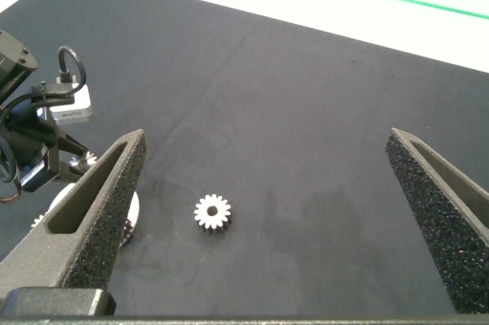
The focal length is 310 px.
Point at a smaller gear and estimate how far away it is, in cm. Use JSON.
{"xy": [212, 214], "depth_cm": 45.3}
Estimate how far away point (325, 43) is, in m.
0.658
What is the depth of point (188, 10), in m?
0.745
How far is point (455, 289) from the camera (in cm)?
8.5
